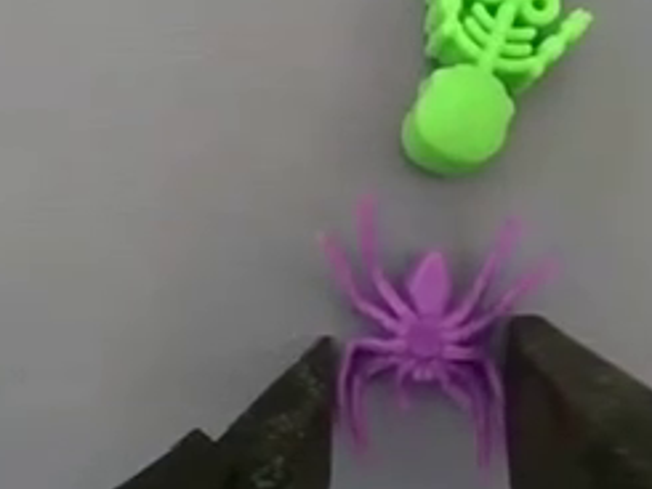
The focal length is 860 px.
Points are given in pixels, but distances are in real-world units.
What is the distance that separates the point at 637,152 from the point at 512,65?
24 mm

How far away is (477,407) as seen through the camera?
108mm

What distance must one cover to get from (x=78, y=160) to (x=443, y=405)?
2.12 inches

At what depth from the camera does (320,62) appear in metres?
0.108

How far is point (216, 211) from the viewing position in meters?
0.106

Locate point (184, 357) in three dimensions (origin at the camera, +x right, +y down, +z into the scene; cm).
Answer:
(-1.7, 1.4, 10.5)

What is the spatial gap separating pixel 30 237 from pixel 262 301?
2.9 centimetres

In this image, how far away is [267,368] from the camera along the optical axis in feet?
0.347

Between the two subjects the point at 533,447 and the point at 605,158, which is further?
the point at 605,158

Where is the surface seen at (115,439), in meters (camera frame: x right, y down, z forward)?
(-0.025, 0.023, 0.104)

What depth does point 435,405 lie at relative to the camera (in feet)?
0.353

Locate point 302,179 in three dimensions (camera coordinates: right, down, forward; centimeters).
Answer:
(-0.3, -0.8, 10.7)

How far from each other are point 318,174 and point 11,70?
4.0cm

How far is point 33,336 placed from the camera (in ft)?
0.338

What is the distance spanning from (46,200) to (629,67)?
7.6cm

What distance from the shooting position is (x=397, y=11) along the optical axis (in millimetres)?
109

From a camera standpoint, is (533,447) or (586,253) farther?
(586,253)

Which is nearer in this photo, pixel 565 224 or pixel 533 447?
pixel 533 447

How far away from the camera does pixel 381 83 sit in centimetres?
10.8

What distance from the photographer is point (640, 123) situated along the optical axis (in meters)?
0.111
